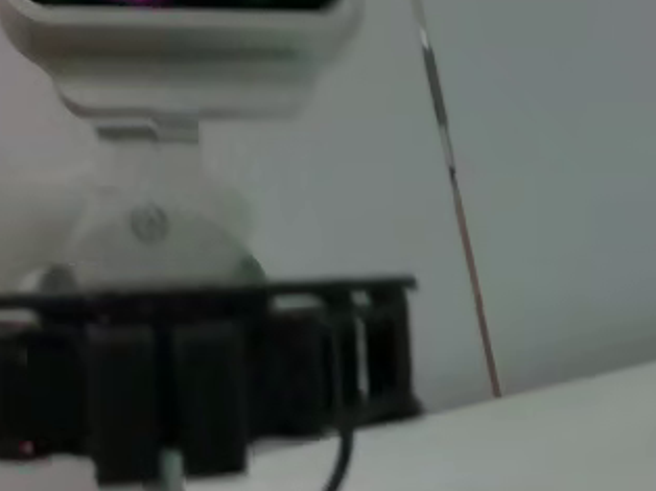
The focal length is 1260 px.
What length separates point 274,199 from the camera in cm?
77.4

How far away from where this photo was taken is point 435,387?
816 millimetres

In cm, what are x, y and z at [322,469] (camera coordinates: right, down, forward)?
(-0.3, 12.9, 72.8)

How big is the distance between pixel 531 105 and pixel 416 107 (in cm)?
7.0

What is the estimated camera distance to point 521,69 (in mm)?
749

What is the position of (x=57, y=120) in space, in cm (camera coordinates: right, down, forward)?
(-15.4, -7.2, 75.6)

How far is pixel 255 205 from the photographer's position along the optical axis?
774 mm

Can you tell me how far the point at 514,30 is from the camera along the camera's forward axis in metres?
0.742

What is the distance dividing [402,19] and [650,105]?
0.526 ft

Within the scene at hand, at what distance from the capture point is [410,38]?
2.438ft

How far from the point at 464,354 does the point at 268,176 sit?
6.68 inches

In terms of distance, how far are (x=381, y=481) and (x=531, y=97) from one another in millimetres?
246

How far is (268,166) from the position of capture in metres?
0.767

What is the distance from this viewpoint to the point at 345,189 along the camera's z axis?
77.2 centimetres

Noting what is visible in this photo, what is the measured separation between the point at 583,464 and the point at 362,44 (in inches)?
10.75

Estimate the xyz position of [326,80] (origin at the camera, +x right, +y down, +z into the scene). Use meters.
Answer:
(0.000, -0.097, 0.751)

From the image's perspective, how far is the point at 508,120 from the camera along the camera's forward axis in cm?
75.9
